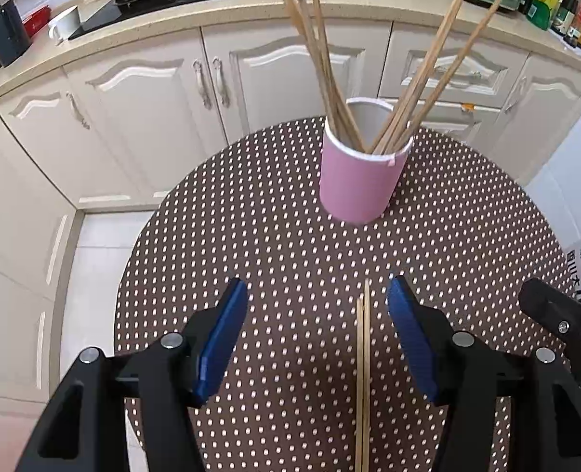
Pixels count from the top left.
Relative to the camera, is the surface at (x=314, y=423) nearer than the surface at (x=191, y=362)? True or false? false
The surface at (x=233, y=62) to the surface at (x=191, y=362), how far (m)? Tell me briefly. ~0.647 metres
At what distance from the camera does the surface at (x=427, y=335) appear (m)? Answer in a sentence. Its depth is about 0.079 metres.
